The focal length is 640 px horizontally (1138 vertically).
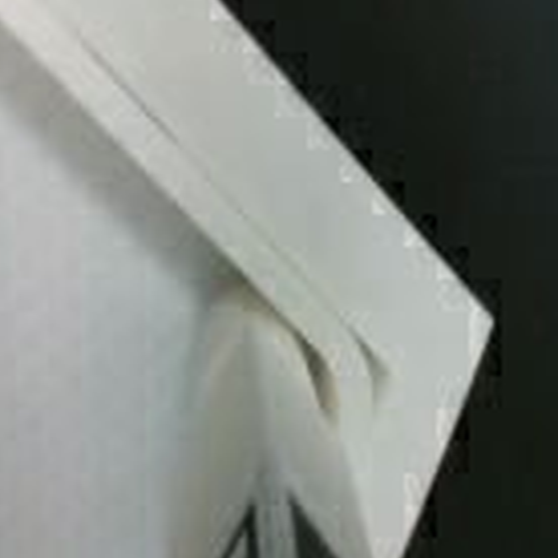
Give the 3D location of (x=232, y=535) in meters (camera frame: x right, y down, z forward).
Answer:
(-0.008, 0.025, 0.111)

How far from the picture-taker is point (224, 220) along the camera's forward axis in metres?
0.153

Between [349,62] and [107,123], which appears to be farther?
[349,62]

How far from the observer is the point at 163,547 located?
193 millimetres

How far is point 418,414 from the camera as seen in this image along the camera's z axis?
0.167m

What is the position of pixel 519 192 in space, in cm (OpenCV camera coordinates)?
(7.2, -1.5, 19.3)

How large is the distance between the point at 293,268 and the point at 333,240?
1.1cm

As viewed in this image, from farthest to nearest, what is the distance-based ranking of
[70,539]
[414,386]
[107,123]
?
[70,539] → [414,386] → [107,123]

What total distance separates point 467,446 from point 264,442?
10.5 cm

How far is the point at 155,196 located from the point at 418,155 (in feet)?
0.248

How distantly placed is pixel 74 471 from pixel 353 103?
0.101 m

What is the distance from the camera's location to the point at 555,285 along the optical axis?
200mm

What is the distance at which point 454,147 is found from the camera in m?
0.188

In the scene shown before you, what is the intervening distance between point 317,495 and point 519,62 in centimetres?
10.8

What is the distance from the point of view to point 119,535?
0.191 meters

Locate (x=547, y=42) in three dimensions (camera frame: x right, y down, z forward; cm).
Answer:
(7.8, -3.8, 18.8)

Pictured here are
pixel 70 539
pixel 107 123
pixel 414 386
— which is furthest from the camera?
pixel 70 539

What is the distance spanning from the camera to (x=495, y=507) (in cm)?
20.8

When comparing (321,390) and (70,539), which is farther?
(70,539)

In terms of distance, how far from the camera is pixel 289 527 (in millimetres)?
104

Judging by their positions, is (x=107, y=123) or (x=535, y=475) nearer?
(x=107, y=123)

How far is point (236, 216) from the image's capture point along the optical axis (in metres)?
0.153

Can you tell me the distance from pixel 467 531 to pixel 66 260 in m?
0.134
